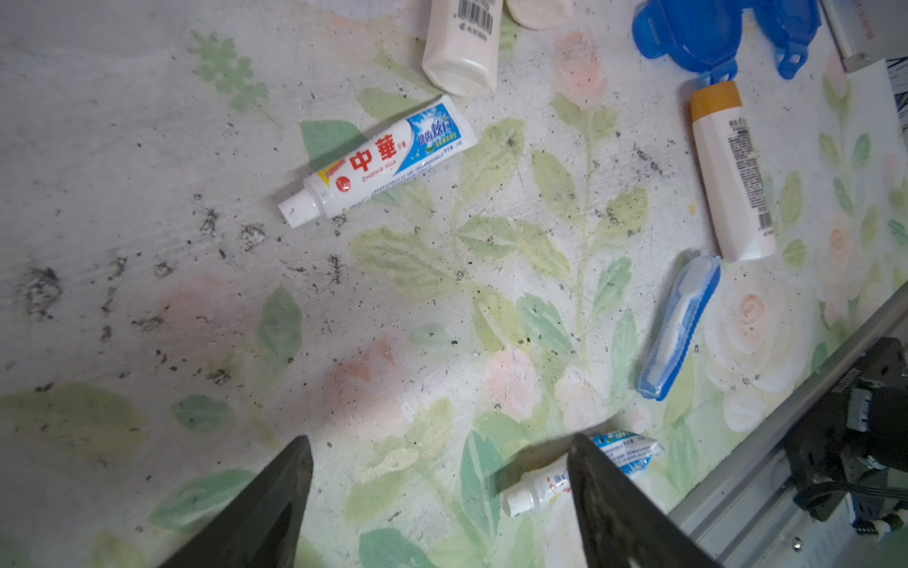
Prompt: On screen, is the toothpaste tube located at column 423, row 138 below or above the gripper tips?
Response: above

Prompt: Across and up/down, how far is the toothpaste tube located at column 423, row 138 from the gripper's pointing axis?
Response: left: 10 millimeters and up: 73 millimeters

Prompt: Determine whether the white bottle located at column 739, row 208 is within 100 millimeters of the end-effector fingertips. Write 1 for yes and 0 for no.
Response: 0

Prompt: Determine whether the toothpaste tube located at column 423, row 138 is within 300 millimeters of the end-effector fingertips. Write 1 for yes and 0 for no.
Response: 1

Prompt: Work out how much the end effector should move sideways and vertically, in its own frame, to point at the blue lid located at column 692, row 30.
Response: right: 183 millimeters and up: 133 millimeters

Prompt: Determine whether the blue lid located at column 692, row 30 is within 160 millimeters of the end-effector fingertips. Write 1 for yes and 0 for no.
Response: 0

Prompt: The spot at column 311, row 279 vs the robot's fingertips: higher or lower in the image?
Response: higher

